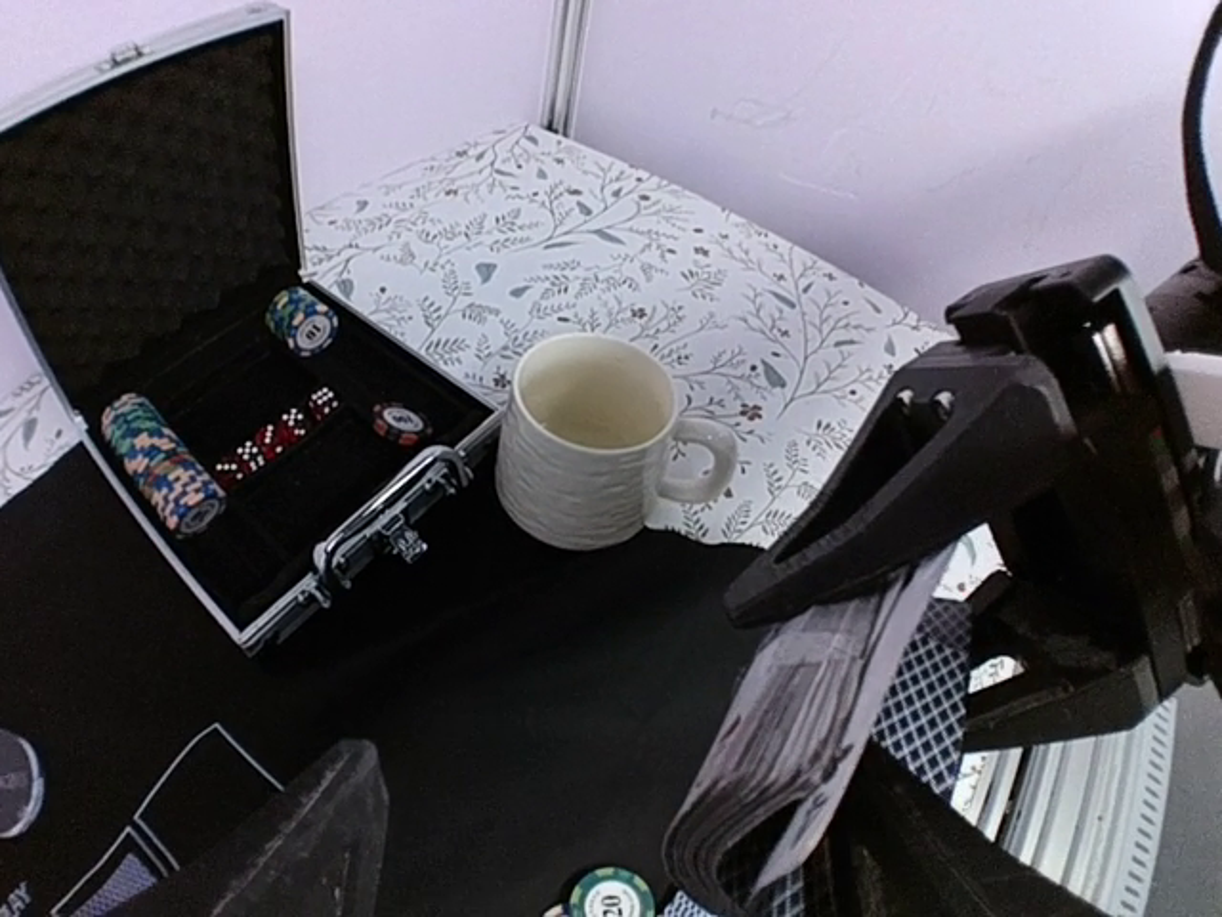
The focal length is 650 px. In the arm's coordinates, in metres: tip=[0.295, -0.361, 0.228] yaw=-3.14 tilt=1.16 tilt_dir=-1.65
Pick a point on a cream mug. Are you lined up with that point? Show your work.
Cream mug: at (592, 425)
Where the gripper would land if it went straight down: (527, 864)
Gap right in the picture ≈ 0.021 m
Gap up in the picture ≈ 0.236 m
Picture right, in the arm's axes = (cos(yaw), sin(yaw)) = (cos(-3.14), sin(-3.14)) = (-1.000, -0.002)
Picture up, in the arm's axes = (-sin(yaw), cos(yaw)) = (0.002, -1.000)
Move = gap right · picture right + gap up · picture up = 0.021 · (-1.000, -0.002) + 0.236 · (0.002, -1.000) = (-0.021, -0.236) m
Target = tip + move = (0.295, -0.361) + (-0.021, -0.236) = (0.274, -0.597) m
Length of the move = √((-0.021)² + (-0.236)²) = 0.237 m
Lined up (within 0.02 m)? 0.237 ≥ 0.02, so no
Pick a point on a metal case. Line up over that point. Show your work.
Metal case: at (379, 520)
Where the gripper would land if it went straight down: (527, 864)
Gap right in the picture ≈ -0.089 m
Gap up in the picture ≈ 0.158 m
Picture right, in the arm's axes = (cos(yaw), sin(yaw)) = (cos(-3.14), sin(-3.14)) = (-1.000, -0.002)
Picture up, in the arm's axes = (-sin(yaw), cos(yaw)) = (0.002, -1.000)
Move = gap right · picture right + gap up · picture up = -0.089 · (-1.000, -0.002) + 0.158 · (0.002, -1.000) = (0.089, -0.158) m
Target = tip + move = (0.295, -0.361) + (0.089, -0.158) = (0.384, -0.519) m
Length of the move = √(0.089² + (-0.158)²) = 0.181 m
Lined up already (within 0.02 m)? 0.181 ≥ 0.02, so no
